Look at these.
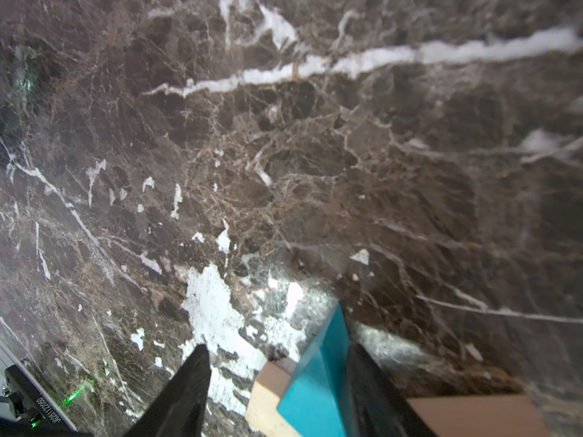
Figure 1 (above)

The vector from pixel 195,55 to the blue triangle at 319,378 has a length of 14.3 centimetres.
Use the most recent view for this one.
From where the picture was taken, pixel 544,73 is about 7.4 centimetres away.
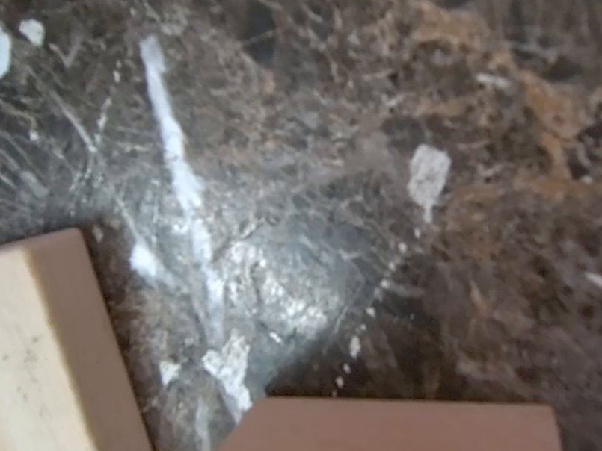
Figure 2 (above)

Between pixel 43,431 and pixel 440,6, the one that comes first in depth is pixel 440,6.
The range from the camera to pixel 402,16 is 8.1 centimetres.
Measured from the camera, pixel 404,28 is 8.1 centimetres away.
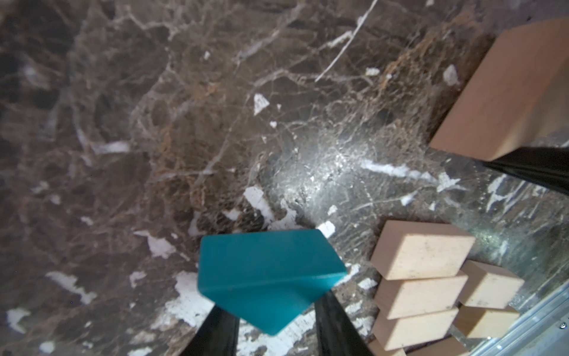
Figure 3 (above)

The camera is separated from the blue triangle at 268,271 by 7.3 centimetres.
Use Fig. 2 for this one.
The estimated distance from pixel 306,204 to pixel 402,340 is 3.0 centimetres.
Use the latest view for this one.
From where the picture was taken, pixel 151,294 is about 9.4 centimetres away.
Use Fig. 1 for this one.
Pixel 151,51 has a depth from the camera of 12.6 centimetres.
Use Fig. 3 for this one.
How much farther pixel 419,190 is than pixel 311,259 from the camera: 3.7 centimetres.
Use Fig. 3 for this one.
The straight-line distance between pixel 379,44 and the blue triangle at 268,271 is 9.6 centimetres.
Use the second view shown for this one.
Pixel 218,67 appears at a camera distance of 9.5 centimetres.
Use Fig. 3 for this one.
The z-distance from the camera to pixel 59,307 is 8.4 centimetres.
